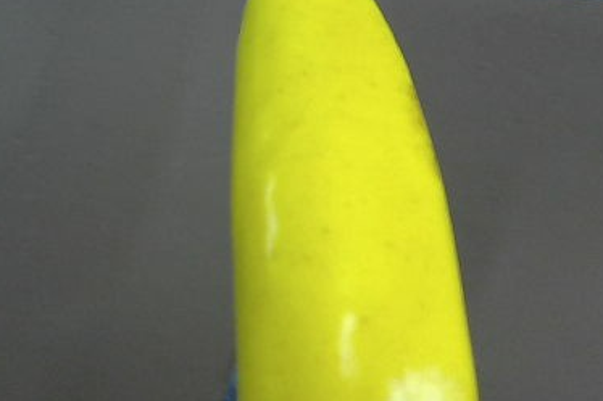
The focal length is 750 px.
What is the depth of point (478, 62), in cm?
33.6
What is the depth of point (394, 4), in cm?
36.6
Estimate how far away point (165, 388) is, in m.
0.385
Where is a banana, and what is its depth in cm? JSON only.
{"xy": [358, 395], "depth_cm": 10.5}
